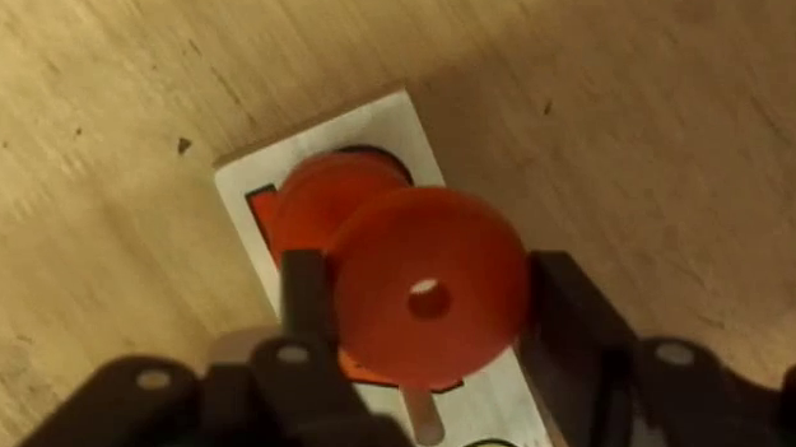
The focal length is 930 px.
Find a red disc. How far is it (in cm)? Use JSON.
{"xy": [428, 256], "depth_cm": 16.1}
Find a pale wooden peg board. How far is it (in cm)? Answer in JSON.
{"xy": [496, 437], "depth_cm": 26.4}
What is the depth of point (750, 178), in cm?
24.4
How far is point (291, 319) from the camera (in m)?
0.141
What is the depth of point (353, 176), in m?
0.215
